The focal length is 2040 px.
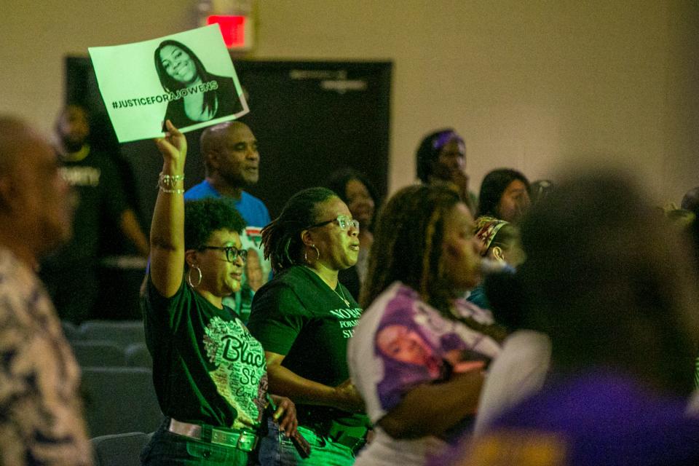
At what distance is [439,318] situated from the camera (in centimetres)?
415

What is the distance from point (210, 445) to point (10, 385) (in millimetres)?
2341

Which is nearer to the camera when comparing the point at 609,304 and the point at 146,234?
the point at 609,304

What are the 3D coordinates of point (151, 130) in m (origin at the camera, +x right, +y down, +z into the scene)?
(-0.63, -0.32, 6.48)

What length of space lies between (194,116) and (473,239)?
242 centimetres

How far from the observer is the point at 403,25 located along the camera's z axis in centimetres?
1627

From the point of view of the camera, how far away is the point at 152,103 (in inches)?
260

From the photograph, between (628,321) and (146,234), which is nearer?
(628,321)

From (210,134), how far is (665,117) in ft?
25.4

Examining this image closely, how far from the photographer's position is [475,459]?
265 centimetres

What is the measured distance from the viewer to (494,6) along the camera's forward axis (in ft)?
53.0

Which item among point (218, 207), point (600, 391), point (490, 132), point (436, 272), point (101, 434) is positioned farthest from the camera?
point (490, 132)

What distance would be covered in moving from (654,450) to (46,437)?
1.04m

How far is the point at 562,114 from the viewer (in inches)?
637

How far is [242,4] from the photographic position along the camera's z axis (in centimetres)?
1608

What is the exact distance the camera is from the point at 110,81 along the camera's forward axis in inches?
261

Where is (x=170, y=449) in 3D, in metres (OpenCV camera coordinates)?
(-0.48, 0.58, 5.45)

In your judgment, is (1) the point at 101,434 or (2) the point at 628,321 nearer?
(2) the point at 628,321

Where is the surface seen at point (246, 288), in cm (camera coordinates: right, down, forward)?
(-42, 23, 827)

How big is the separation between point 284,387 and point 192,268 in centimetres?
47

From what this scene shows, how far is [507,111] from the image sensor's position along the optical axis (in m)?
16.2

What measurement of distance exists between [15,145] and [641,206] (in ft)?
3.91

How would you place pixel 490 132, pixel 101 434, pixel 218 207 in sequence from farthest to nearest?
pixel 490 132
pixel 101 434
pixel 218 207
